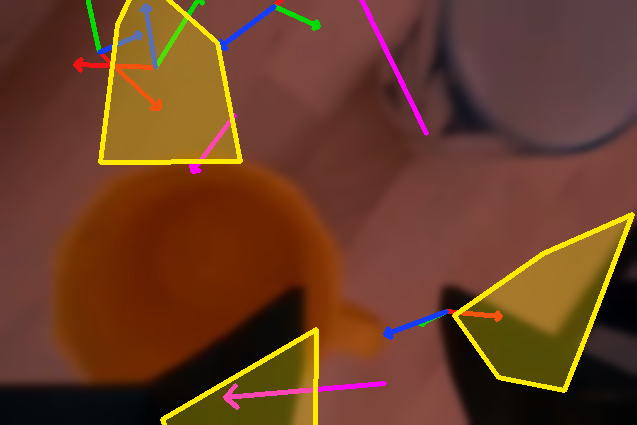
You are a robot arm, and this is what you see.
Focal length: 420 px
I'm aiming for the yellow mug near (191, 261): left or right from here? left
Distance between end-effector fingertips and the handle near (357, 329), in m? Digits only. 0.050
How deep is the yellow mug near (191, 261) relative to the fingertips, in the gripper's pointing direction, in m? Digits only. 0.091
